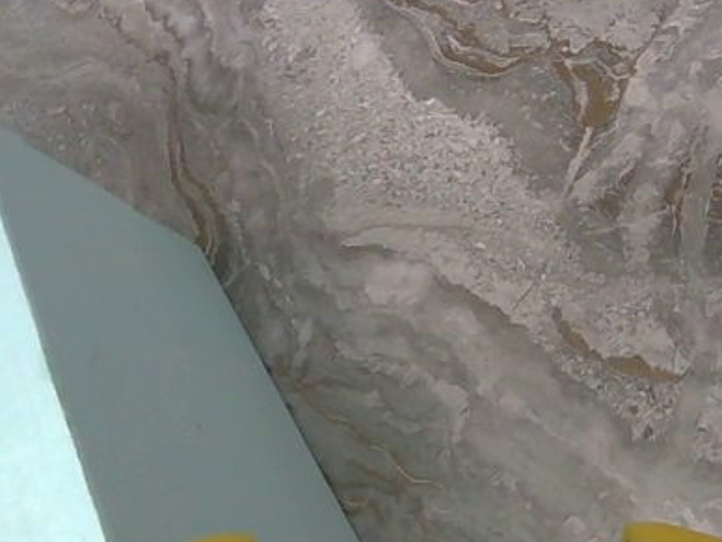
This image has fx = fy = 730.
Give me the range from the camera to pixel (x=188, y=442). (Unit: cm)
Pixel (x=188, y=442) sits about 20.0 centimeters away.
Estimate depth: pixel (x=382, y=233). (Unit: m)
0.245 meters, roughly.
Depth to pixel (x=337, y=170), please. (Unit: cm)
Roughly 26.4 centimeters from the viewpoint.
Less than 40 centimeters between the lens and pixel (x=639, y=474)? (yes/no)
Yes
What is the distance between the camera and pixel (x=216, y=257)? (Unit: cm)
Looks like 28.4 centimeters.
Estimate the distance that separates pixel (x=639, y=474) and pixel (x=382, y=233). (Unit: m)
Close to 0.112 meters.
